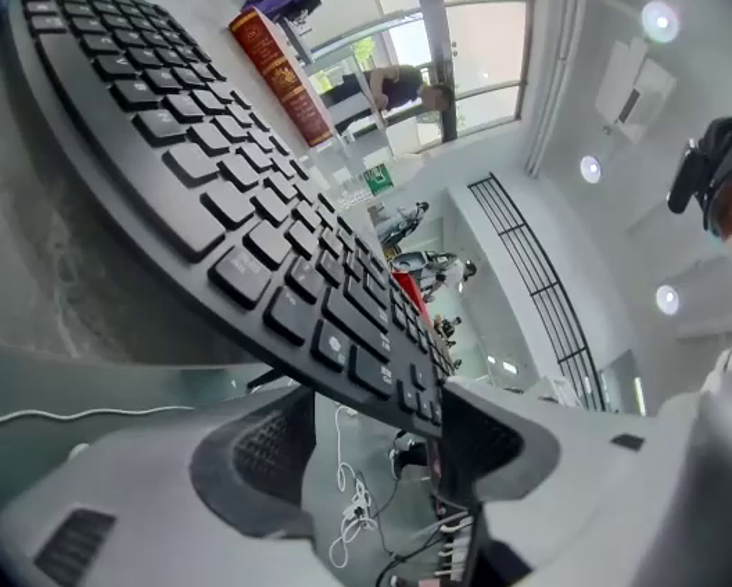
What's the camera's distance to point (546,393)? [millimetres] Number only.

158

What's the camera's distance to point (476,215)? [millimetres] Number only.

3867

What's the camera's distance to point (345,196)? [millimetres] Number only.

443

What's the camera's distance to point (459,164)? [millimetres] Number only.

3556

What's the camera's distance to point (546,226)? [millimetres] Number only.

3274

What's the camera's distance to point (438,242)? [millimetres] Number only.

5097

